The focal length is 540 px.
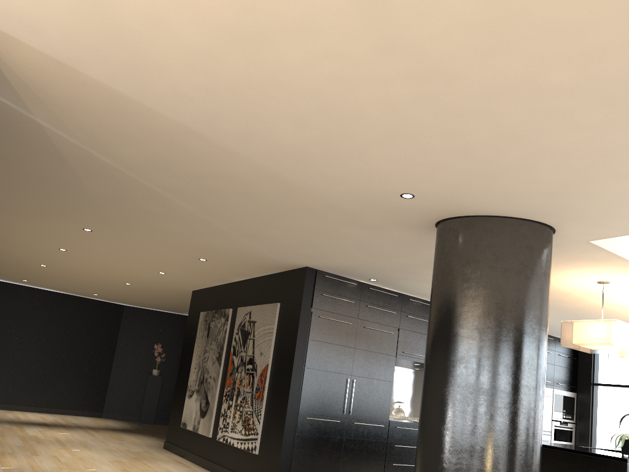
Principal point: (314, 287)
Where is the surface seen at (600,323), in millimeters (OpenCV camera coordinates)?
(2726, 339, 5170)

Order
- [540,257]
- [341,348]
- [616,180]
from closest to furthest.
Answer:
1. [616,180]
2. [540,257]
3. [341,348]

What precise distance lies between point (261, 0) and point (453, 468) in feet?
10.3

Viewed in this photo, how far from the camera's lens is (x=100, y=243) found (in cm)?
684

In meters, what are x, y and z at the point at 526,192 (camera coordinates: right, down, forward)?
(1.41, -0.64, 3.59)

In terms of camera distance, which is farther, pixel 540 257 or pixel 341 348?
pixel 341 348

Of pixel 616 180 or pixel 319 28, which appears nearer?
pixel 319 28

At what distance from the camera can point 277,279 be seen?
7.11 m

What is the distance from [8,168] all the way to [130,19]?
2.78 m

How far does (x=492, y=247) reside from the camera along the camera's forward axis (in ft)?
13.3

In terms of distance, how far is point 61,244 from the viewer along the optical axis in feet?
23.9

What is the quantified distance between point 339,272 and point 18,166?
3627 millimetres

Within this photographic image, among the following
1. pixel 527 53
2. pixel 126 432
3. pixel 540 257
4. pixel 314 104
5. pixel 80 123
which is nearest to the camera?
pixel 527 53

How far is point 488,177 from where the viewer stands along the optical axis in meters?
3.46

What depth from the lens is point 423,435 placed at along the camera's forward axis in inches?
159

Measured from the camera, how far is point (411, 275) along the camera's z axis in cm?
631

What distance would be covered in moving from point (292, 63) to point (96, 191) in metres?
2.93

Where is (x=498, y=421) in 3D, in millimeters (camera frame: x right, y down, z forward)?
(1289, 938, 3800)

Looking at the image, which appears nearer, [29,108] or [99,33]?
[99,33]

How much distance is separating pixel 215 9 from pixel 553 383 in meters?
8.66

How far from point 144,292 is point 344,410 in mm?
5660

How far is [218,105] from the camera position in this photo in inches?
118

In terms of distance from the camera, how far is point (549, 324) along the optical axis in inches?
325
